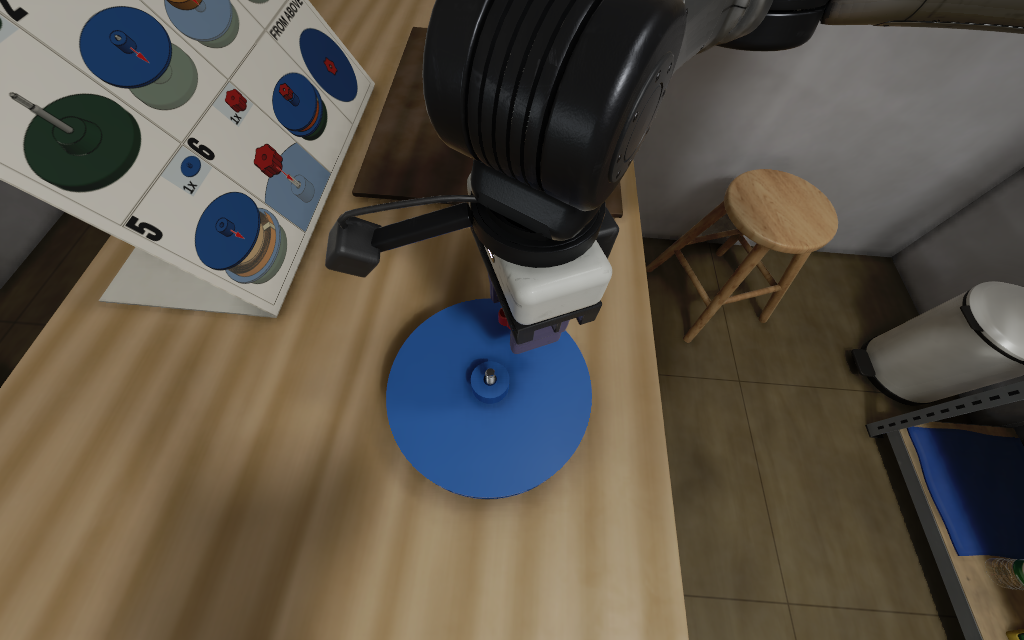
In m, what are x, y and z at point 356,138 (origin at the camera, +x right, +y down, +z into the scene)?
(-0.223, -0.261, 0.557)

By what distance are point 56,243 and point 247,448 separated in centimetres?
184.8

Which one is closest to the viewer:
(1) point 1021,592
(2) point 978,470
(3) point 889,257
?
(1) point 1021,592

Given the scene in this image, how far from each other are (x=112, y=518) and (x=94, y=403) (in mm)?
115

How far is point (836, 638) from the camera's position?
0.968m

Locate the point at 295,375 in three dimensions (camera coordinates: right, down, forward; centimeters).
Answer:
(-21.6, 5.5, 38.7)

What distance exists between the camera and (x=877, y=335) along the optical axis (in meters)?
1.388

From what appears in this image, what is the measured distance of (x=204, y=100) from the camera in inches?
15.03

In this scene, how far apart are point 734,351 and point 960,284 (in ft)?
2.583

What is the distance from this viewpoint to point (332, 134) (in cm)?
51.8

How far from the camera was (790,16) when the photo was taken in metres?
0.301

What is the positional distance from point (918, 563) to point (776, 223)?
1004 mm

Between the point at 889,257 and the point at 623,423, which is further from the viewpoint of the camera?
the point at 889,257

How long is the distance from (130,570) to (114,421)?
135mm

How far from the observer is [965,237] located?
130.9 centimetres

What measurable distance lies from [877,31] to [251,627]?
1.504 metres

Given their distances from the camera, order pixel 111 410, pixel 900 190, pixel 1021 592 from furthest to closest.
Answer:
pixel 900 190, pixel 1021 592, pixel 111 410

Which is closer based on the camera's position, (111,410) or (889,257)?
(111,410)

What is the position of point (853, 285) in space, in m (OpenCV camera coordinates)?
(1.312, -0.133, 1.489)

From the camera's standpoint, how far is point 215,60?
1.304 feet

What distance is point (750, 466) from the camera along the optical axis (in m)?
1.156

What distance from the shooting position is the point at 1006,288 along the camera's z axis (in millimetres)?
1034

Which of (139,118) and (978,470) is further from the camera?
(978,470)
